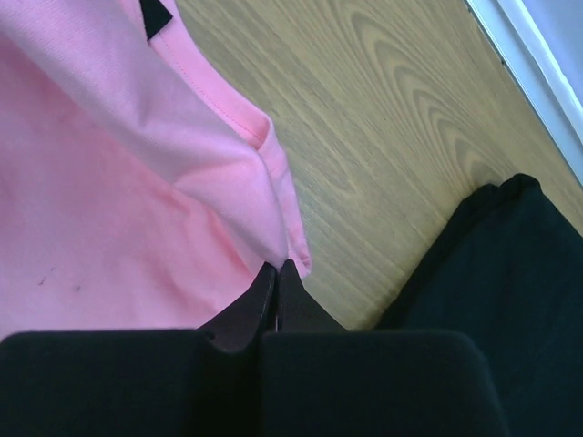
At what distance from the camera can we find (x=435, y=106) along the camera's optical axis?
239mm

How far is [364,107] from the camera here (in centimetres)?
22.5

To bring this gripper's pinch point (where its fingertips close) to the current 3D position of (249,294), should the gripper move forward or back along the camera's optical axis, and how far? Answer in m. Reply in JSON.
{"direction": "back", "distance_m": 0.044}

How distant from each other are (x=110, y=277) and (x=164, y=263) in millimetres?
28

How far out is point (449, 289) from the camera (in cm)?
23.6

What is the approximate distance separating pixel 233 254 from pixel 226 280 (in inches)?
0.62

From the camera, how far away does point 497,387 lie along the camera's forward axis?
0.250m

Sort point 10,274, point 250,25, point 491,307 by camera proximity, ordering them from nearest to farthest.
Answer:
point 10,274 < point 250,25 < point 491,307

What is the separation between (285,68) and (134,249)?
0.132m

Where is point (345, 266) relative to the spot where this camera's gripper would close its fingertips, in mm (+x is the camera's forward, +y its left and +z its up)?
(94, -40, -11)

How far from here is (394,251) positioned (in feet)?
0.825

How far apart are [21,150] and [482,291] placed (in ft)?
0.905

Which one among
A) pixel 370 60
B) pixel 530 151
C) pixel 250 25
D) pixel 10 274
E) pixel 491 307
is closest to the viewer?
pixel 10 274

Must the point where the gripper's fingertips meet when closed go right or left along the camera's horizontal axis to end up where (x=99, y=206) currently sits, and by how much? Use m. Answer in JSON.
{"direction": "left", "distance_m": 0.094}

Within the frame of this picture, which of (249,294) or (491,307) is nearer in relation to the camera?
(249,294)

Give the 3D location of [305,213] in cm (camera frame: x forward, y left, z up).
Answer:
(22.8, -0.8, 0.5)

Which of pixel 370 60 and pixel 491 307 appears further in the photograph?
pixel 491 307

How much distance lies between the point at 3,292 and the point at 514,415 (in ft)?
1.083

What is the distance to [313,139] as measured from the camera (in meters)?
0.220

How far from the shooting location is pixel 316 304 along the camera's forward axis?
3.85 inches

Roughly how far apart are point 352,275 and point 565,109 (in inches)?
8.39

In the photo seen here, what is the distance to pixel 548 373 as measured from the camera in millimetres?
262

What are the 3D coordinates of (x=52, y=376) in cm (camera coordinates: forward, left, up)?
(3.2, 2.2, -1.4)

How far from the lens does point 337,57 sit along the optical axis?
214 mm

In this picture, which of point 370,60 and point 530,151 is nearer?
point 370,60

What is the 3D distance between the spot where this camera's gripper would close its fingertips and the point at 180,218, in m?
0.075

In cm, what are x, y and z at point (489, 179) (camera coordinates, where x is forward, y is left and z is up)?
(26.3, -14.4, 3.1)
